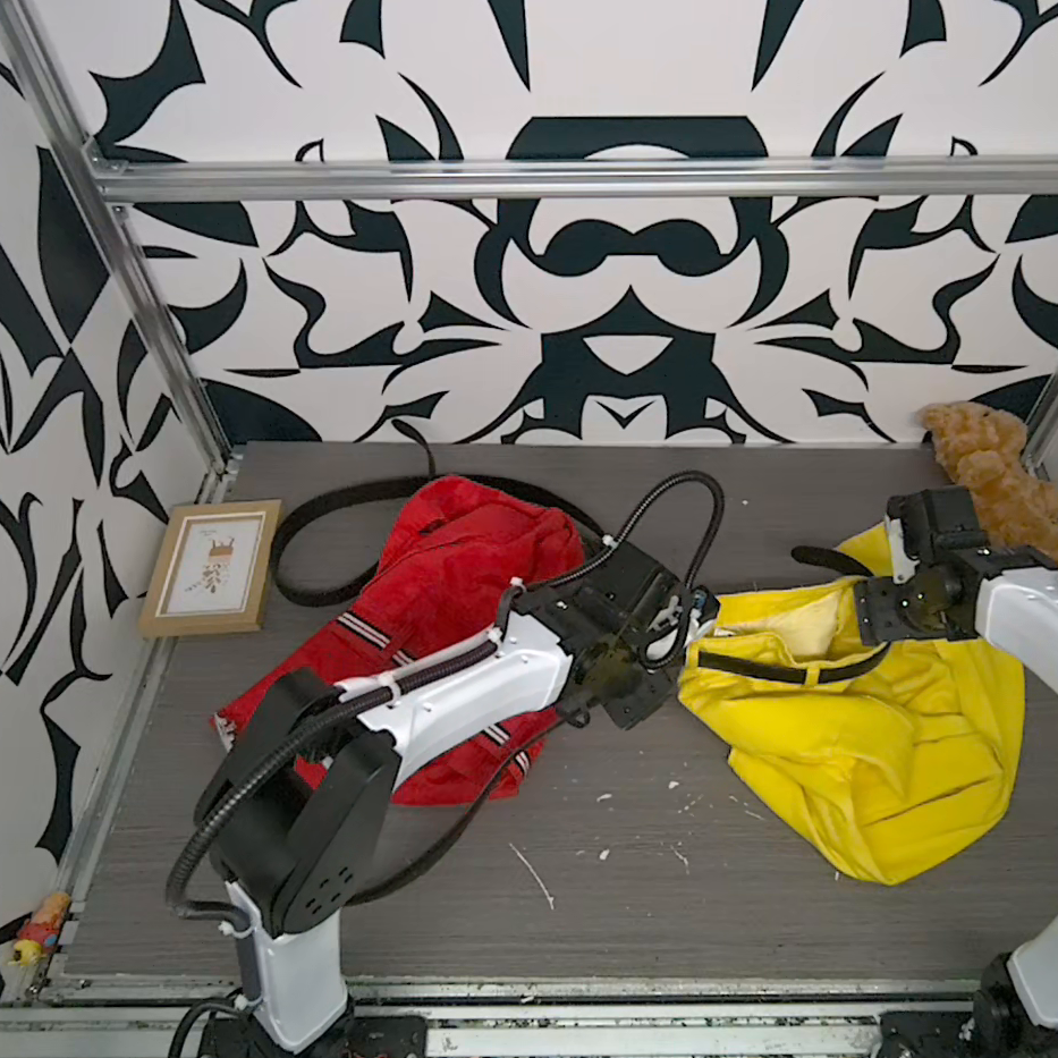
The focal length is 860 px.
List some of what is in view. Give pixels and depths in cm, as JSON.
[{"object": "wooden framed picture", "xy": [214, 567], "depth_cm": 108.0}]
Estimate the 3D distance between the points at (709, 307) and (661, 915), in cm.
71.6
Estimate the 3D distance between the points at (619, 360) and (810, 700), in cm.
52.6
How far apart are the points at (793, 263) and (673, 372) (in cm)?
21.2
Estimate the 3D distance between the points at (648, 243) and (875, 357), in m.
0.361
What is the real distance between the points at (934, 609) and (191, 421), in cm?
97.8
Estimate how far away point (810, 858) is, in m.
0.867
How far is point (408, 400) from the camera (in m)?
1.202
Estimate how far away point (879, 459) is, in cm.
126.3
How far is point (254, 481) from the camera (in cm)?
119.6
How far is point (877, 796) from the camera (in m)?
0.853
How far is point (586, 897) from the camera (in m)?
0.852
